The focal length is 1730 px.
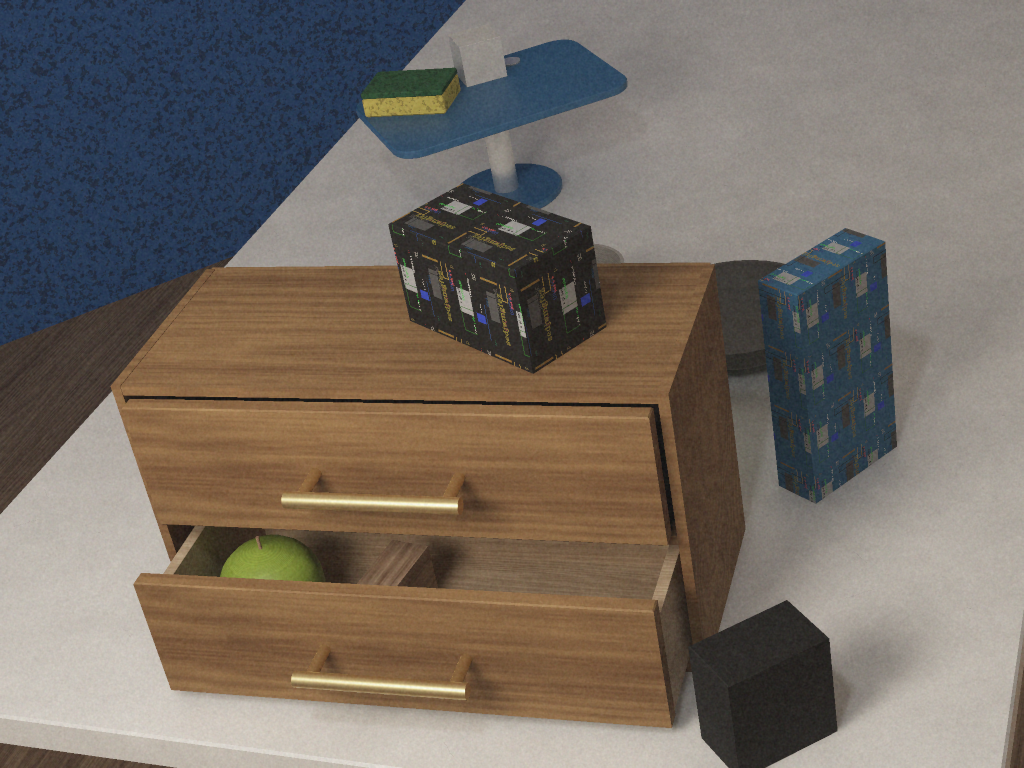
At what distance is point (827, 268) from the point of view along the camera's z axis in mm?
1216

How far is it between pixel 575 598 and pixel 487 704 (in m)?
0.113

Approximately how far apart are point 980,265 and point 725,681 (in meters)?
0.649

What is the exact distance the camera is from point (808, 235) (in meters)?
1.636

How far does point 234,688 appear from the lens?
1.196 metres

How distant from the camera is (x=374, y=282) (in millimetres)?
1219

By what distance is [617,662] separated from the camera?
108.4cm

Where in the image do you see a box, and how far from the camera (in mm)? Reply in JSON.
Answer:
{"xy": [764, 687], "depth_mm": 1041}

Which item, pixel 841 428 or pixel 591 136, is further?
pixel 591 136

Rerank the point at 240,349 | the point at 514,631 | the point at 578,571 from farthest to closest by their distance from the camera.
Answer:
the point at 578,571 > the point at 240,349 > the point at 514,631

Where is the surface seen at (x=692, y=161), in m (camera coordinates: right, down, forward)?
(0.189, -0.232, 1.811)

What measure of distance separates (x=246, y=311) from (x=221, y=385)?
9.6 centimetres

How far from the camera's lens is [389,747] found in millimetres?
1144

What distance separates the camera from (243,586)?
1141mm

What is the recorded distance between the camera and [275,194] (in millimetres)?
3915

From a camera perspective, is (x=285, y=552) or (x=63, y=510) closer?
(x=285, y=552)

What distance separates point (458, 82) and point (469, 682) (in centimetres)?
80.7

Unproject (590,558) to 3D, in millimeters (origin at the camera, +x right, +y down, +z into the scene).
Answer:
(57, 126, 1256)
